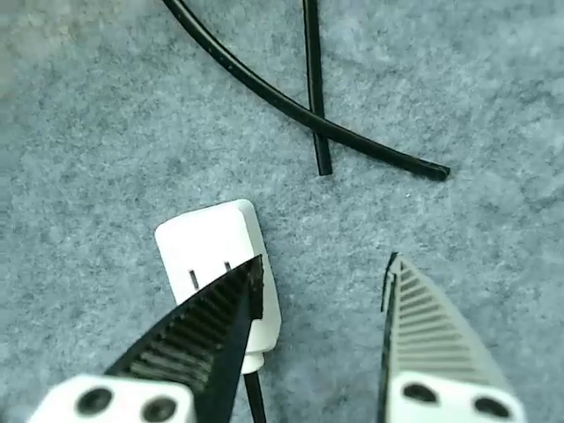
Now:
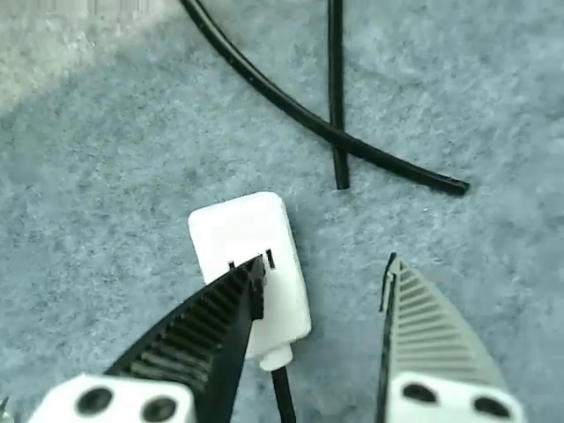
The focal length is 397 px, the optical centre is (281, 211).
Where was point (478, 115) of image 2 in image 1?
[452, 101]
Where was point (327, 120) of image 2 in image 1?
[307, 107]
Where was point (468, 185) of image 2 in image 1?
[449, 170]
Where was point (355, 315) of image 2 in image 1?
[343, 302]
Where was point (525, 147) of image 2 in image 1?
[504, 131]
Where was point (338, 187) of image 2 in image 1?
[321, 173]
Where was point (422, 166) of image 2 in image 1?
[404, 152]
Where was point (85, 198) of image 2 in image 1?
[70, 189]
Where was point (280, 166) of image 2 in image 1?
[263, 154]
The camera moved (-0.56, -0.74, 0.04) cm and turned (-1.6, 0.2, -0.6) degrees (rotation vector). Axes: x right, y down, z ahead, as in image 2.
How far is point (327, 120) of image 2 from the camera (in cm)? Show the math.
Same point in image 1: (307, 107)
Lens distortion: small
Corrected for the turn = (307, 107) rotated by (1.6, -0.2, 0.6) degrees = (307, 95)
Disparity in y = 95 − 120 = -25 px
Pixels from centre = 95 − 211 = -116 px
Depth = (focal length × move down − pixels from centre × move ahead) / disparity = (397 × (-0.74) − (-116) × 0.04) / (-25) = (-293.78 − (-4.64)) / (-25) = -289.14 / (-25) = 11.6 cm
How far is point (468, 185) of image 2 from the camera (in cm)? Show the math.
Same point in image 1: (449, 170)
Lens distortion: small
Corrected for the turn = (449, 170) rotated by (1.6, -0.2, 0.6) degrees = (448, 161)
Disparity in y = 161 − 185 = -24 px
Pixels from centre = 161 − 211 = -50 px
Depth = (focal length × move down − pixels from centre × move ahead) / disparity = (397 × (-0.74) − (-50) × 0.04) / (-24) = (-293.78 − (-2)) / (-24) = -291.78 / (-24) = 12.2 cm
